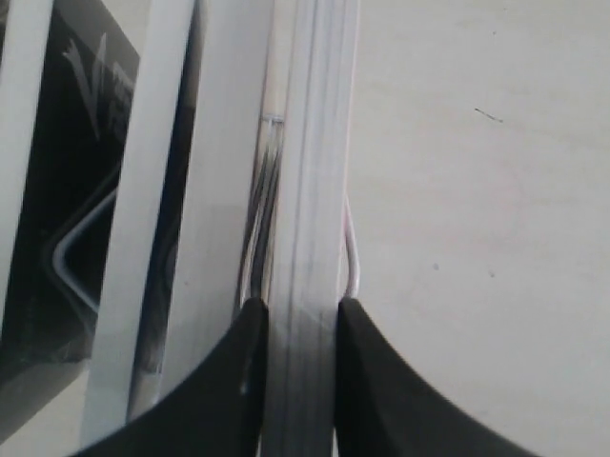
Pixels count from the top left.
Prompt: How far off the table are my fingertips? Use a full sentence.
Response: The fingertips are 8.6 in off the table.

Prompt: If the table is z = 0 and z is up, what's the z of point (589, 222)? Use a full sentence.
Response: Measured up from the table, point (589, 222) is at 0.0 in.

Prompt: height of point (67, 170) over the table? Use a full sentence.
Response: Point (67, 170) is 7.2 in above the table.

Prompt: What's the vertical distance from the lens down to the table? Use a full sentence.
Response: The camera is 13.4 in above the table.

